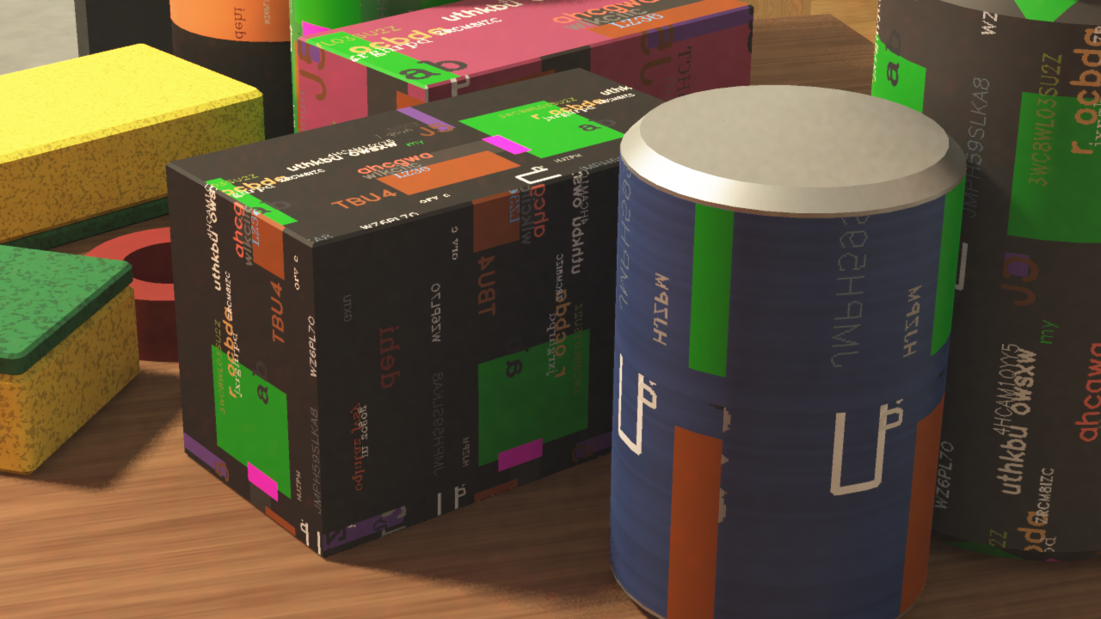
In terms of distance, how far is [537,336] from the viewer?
52.1 cm

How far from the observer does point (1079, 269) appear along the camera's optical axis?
46.8cm

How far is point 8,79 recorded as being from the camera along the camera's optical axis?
0.721 meters

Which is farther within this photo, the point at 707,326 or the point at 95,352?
the point at 95,352

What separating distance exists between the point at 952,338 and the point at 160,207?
1.017 ft

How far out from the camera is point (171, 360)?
60.0 cm

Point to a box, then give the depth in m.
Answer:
(403, 304), 0.491 m

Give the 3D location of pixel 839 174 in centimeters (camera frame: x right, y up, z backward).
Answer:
(5.9, 2.8, -43.0)

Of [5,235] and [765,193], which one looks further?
[5,235]

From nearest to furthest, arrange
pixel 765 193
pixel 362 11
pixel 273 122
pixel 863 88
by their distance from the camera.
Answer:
pixel 765 193, pixel 362 11, pixel 273 122, pixel 863 88

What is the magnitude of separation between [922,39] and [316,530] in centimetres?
18.1

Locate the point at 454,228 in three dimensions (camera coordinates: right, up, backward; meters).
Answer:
(-0.022, 0.019, -0.493)

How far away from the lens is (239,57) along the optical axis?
75.1 centimetres

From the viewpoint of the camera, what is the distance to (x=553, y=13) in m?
0.655

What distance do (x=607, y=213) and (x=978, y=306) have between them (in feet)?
0.316

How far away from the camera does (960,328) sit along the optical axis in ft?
1.586

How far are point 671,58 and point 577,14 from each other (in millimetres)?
32

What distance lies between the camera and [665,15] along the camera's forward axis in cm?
65.4
